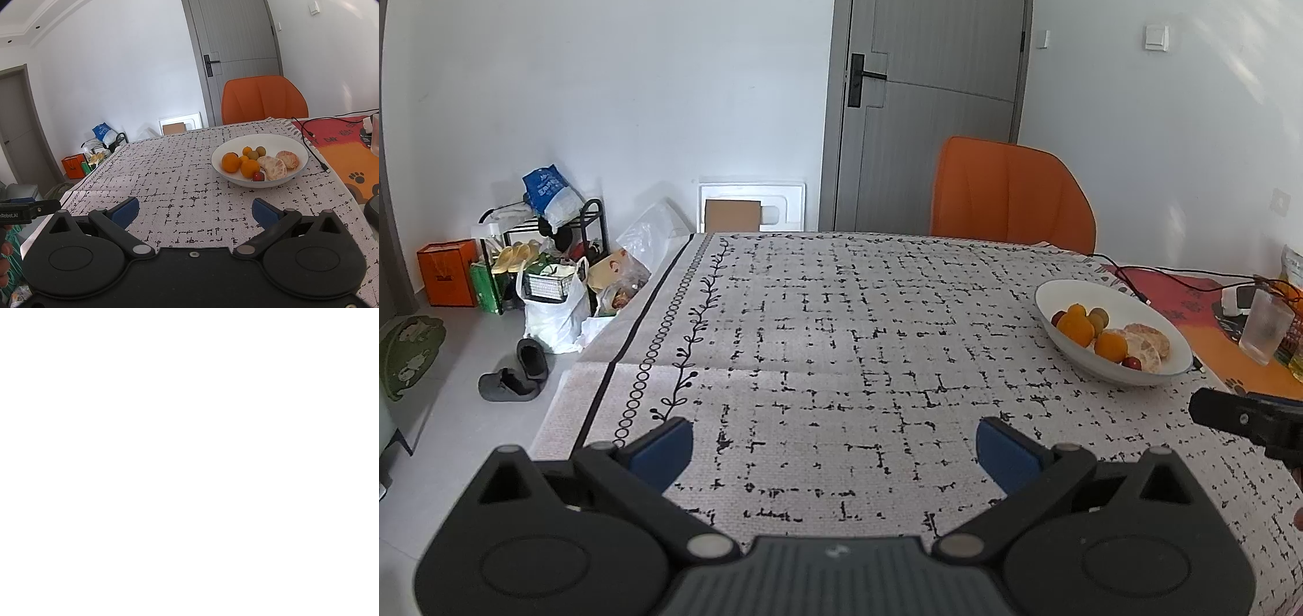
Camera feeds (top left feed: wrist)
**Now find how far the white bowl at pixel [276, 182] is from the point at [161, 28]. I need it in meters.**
1.90 m.

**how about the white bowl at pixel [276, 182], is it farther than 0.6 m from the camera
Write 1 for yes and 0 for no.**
0

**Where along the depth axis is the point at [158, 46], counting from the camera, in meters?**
1.58 m.

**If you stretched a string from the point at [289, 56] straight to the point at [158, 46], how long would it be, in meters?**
1.32 m.

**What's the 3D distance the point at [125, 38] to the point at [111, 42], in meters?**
0.19 m.

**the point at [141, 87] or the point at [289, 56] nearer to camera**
The point at [289, 56].

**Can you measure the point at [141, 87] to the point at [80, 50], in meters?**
1.05 m.

